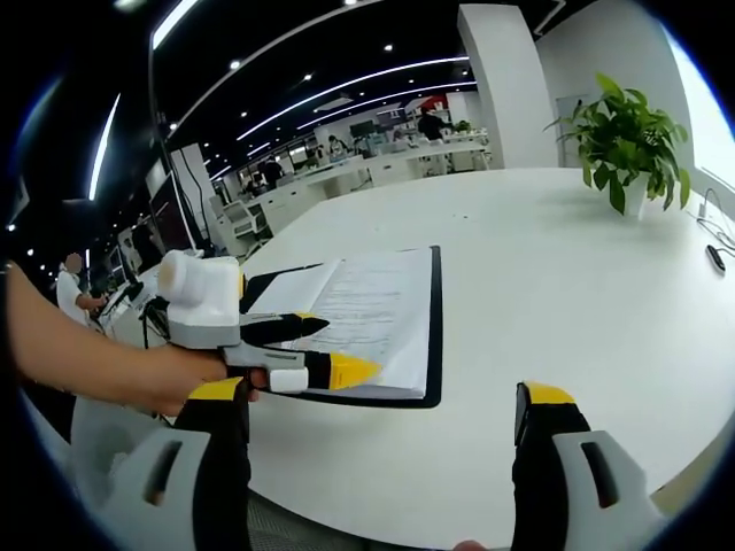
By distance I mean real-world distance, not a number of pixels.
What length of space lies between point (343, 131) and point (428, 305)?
6751 millimetres

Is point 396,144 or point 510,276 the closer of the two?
point 510,276

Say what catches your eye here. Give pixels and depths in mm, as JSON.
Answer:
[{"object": "folder", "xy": [435, 333], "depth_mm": 277}]

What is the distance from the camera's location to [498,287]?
1.022 feet

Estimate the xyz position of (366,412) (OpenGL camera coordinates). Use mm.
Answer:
(-10, -131, -215)

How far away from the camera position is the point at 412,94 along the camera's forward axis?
501.4cm

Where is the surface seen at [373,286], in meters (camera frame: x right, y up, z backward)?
(-0.005, -0.009, -0.386)

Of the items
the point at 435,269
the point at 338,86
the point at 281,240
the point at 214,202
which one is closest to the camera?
the point at 435,269

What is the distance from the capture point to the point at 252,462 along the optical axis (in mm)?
180

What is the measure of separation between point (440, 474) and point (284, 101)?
5.98 m

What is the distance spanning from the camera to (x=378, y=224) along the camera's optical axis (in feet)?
2.15

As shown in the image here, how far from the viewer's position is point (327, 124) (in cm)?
551.6

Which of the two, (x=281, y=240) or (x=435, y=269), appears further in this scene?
(x=281, y=240)

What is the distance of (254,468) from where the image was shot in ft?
0.57

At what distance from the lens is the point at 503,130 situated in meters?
1.99

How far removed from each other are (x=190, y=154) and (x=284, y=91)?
2270 millimetres

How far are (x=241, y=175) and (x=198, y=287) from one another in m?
6.48

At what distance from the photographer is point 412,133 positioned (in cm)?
412.2
